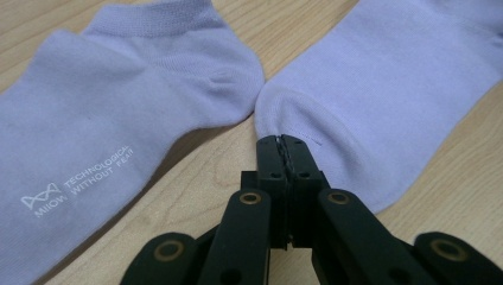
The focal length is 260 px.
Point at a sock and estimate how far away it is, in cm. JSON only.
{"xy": [373, 96], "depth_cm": 12.2}
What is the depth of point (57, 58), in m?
0.118
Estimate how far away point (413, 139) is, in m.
0.115
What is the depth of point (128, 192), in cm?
11.0
